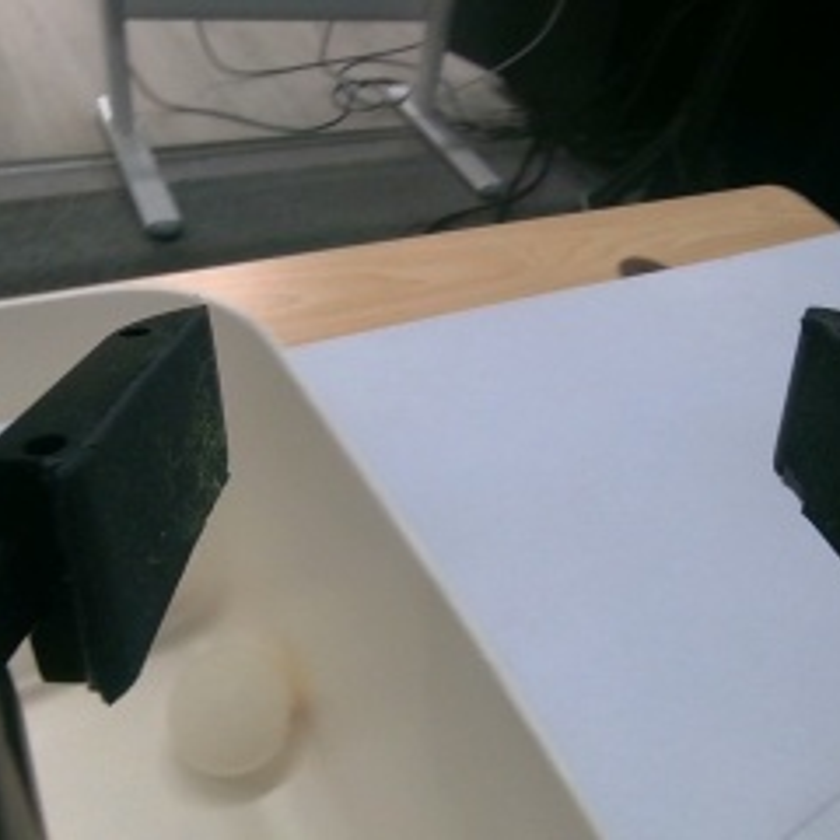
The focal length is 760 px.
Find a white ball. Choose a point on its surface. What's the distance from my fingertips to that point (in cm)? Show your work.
Where the fingertips would meet: at (487, 387), depth ≈ 10.8 cm
White ball: at (232, 701), depth ≈ 25.9 cm
Ahead = object depth - fingertip depth = 25.9 - 10.8 = 15.1 cm
Right of the fingertips ≈ -8.1 cm
Down from the fingertips ≈ 10.1 cm
Distance = sqrt(ahead^2 + right^2 + down^2) = sqrt(15.1^2 + (-8.1)^2 + 10.1^2) = 19.9 cm
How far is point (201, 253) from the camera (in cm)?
152.9
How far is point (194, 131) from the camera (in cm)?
185.7
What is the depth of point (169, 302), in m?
0.197
